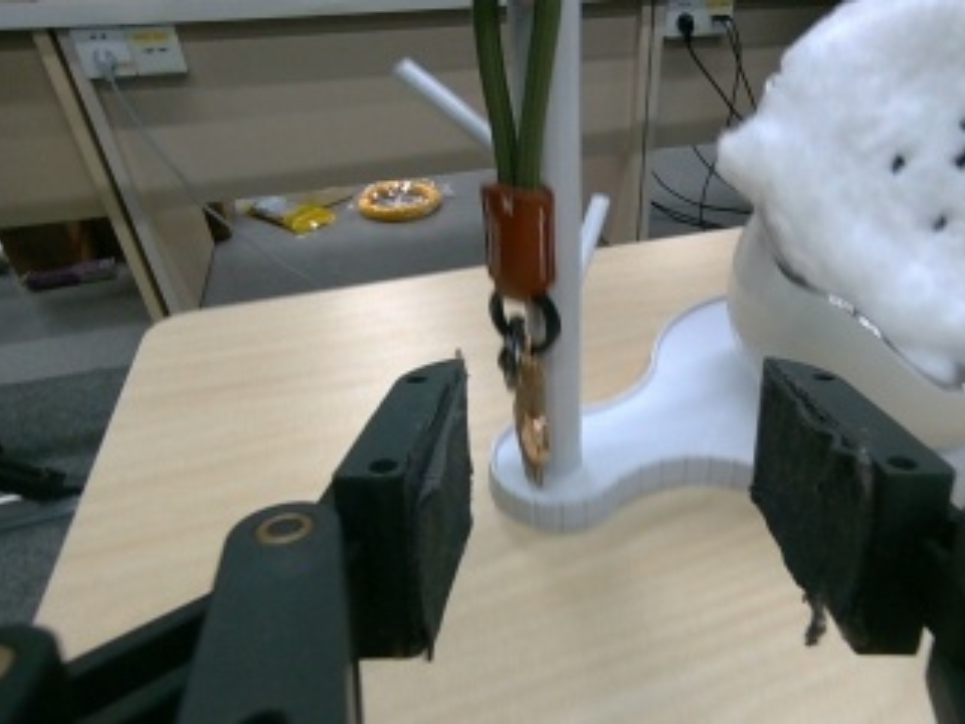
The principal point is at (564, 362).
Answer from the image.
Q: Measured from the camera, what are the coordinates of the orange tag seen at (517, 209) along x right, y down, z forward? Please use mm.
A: (-13, -44, 188)
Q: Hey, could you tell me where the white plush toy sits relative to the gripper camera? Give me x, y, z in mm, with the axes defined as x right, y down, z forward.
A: (133, -72, 236)
